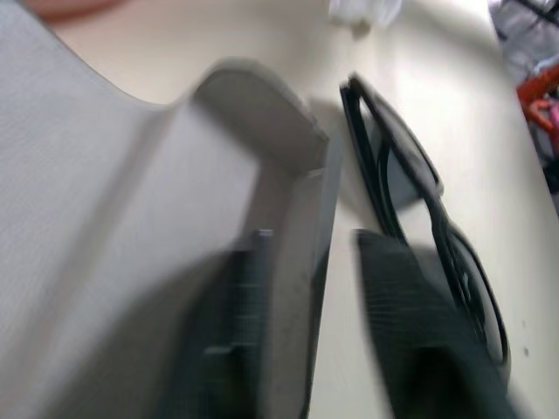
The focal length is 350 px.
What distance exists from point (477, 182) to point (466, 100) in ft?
0.25

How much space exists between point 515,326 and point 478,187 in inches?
3.08

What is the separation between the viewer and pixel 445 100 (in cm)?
23.0

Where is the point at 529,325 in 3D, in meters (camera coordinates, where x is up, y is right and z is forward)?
(-0.054, 0.119, 0.163)

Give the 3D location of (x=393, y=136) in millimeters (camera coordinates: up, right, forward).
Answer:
(34, 51, 154)

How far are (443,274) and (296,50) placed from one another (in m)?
0.14

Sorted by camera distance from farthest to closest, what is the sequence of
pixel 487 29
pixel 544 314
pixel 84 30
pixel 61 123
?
1. pixel 487 29
2. pixel 544 314
3. pixel 84 30
4. pixel 61 123

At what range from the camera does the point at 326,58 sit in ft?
0.64

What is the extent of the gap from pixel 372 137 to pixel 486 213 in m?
0.08

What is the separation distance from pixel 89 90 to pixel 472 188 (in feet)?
0.64

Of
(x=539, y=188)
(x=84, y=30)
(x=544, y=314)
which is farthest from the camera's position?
(x=539, y=188)

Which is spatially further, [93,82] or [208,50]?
[208,50]

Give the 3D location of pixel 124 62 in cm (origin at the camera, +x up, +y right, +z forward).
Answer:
(6.0, -6.3, 13.8)

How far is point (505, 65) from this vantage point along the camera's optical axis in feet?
0.98

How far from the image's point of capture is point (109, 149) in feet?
0.36

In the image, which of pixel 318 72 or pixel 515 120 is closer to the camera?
pixel 318 72

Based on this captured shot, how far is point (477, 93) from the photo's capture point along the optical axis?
9.96 inches

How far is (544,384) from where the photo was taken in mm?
150

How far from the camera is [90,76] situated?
0.12 m

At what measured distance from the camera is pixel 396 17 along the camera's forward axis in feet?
0.84

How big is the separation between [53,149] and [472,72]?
0.29m

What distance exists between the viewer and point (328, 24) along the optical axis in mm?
215

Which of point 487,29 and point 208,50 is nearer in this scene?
point 208,50
